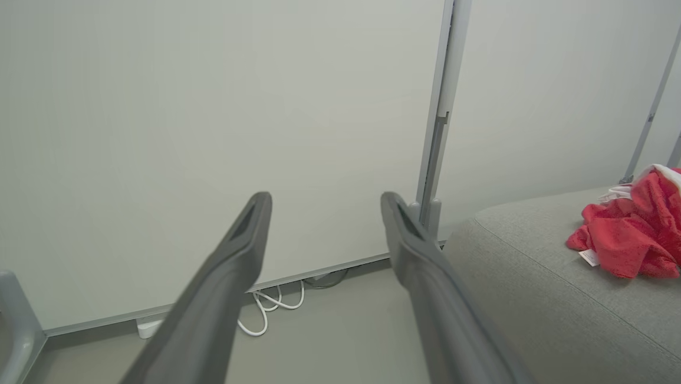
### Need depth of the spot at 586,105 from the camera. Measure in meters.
0.963m

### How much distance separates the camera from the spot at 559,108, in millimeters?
920mm

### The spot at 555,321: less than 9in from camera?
No

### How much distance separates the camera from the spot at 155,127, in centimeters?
53.0cm

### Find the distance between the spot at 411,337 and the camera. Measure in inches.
28.1in

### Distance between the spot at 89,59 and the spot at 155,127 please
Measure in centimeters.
14.6cm

